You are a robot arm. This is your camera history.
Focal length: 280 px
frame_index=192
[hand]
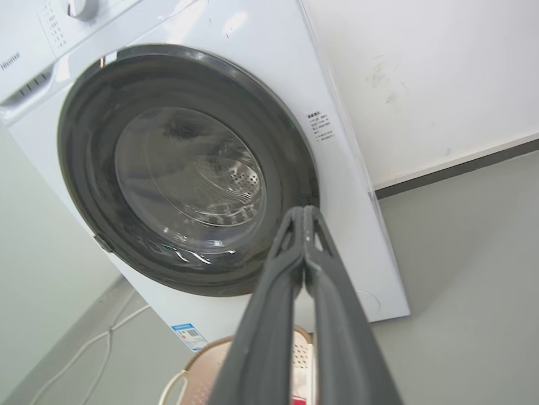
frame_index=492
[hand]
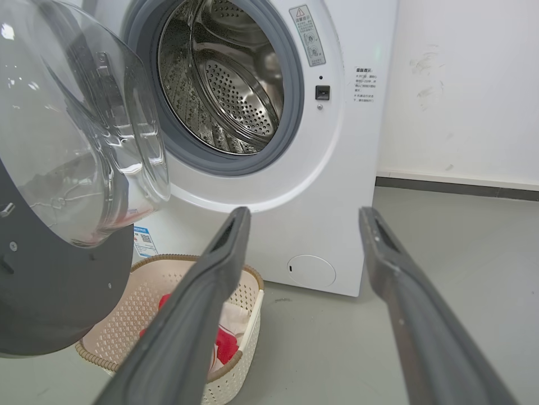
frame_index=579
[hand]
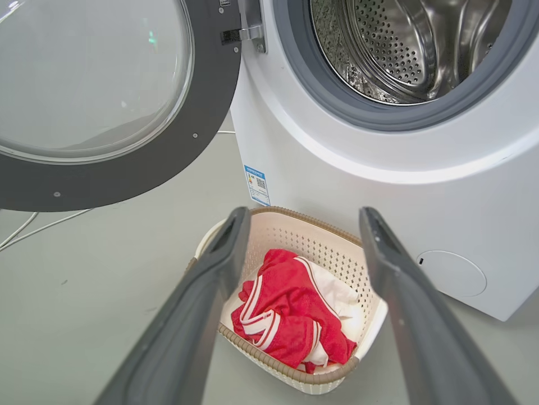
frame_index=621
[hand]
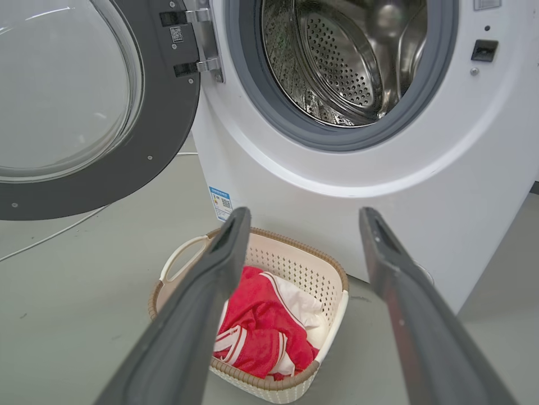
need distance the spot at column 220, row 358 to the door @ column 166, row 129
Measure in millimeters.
Approximately 390 mm.
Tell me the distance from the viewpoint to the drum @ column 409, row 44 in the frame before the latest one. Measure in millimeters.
That's 627 mm.
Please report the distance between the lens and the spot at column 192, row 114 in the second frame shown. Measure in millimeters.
Around 836 mm.
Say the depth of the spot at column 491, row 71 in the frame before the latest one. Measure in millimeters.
The camera is 275 mm from the spot at column 491, row 71 in the frame before the latest one.
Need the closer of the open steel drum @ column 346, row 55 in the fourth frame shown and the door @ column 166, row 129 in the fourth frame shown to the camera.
Pretty sure it's the door.
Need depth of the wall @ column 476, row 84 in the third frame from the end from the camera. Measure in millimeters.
Roughly 787 mm.
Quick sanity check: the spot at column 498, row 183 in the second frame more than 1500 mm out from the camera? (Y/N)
N.
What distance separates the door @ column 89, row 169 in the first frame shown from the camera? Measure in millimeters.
The depth is 542 mm.
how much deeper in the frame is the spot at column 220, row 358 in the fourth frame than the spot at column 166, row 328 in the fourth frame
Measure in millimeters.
377 mm, approximately.
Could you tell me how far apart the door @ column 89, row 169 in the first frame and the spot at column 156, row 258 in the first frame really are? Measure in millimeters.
I get 214 mm.
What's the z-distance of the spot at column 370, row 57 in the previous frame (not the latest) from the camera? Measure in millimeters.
Close to 702 mm.
